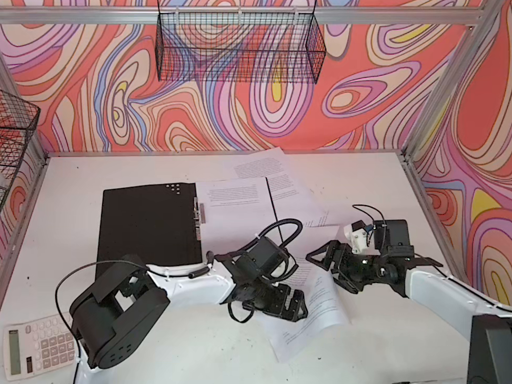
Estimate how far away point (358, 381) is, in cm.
81.6
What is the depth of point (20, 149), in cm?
80.8
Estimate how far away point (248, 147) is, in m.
1.269
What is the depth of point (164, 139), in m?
1.237
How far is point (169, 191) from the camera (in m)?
1.138
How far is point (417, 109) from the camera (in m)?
1.170
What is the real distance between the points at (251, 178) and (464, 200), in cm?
57.3
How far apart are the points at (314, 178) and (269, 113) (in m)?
0.241
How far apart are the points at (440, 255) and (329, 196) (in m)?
0.318
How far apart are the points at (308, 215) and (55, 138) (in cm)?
81.3
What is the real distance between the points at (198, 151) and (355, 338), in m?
0.717
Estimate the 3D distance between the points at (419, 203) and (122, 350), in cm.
97.0
